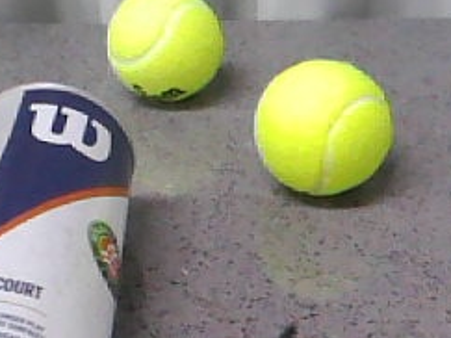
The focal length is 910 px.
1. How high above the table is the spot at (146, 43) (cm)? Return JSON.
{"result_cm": 4.5}
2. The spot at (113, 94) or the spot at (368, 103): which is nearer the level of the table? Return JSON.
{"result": "spot at (113, 94)"}
